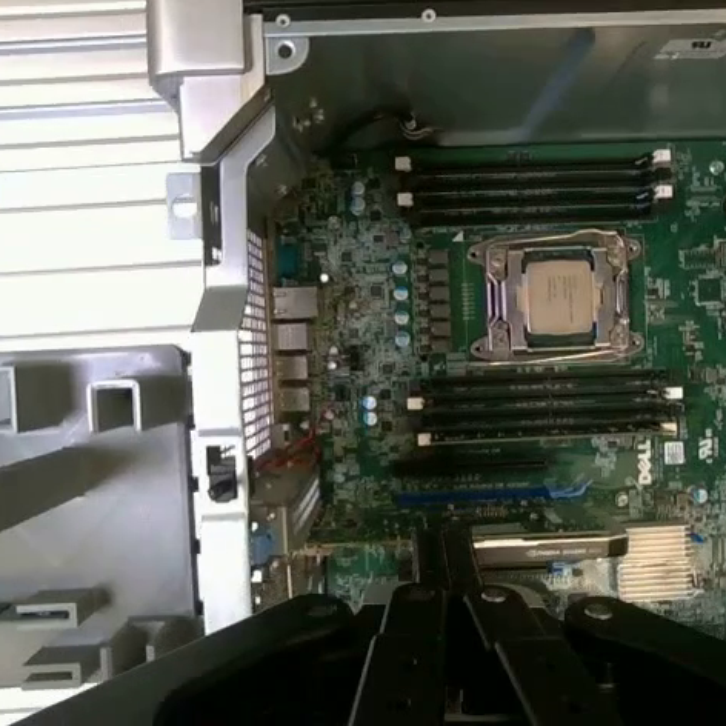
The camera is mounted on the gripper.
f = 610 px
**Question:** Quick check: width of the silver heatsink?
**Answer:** approx. 0.045 m

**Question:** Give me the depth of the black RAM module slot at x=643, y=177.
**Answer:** approx. 0.349 m

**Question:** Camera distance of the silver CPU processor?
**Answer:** approx. 0.351 m

